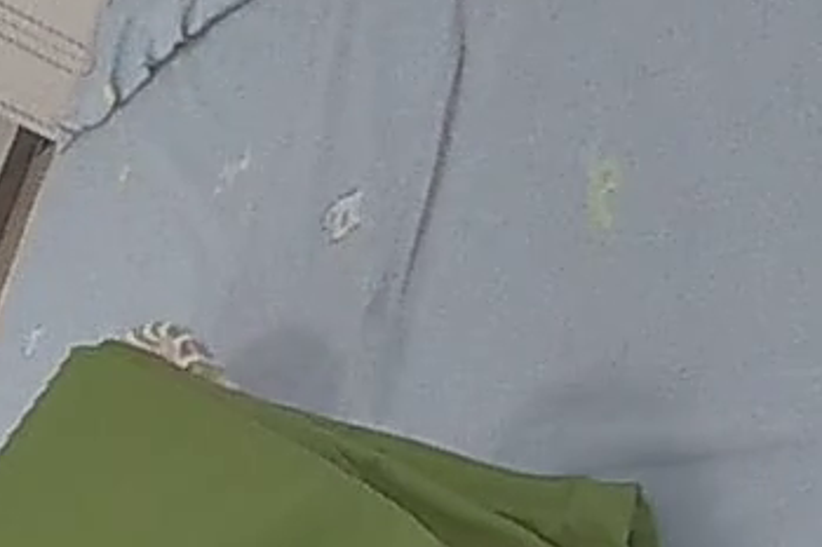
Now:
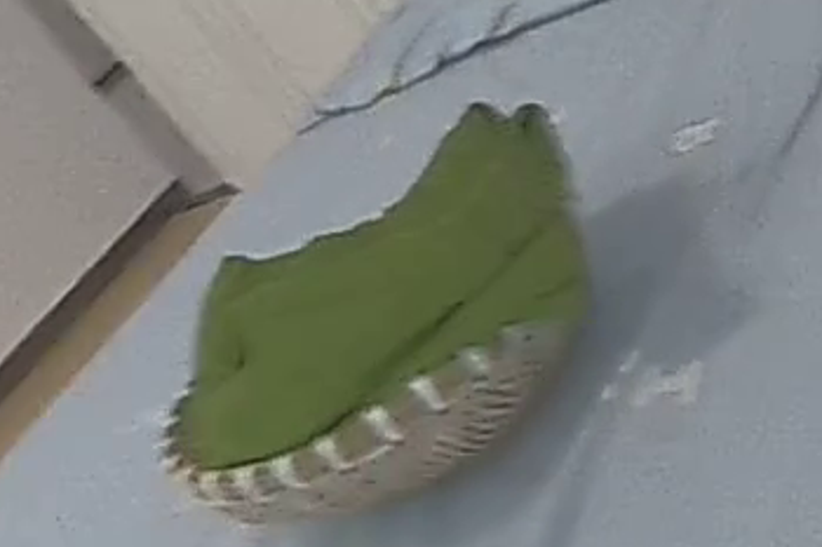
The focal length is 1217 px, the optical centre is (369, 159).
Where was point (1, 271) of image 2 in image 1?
out of view
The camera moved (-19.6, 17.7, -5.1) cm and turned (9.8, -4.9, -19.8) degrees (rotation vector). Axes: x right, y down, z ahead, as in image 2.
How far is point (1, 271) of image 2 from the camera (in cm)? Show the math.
In image 1: out of view, so can't triangulate
Depth by eye ≈ 374.0 cm
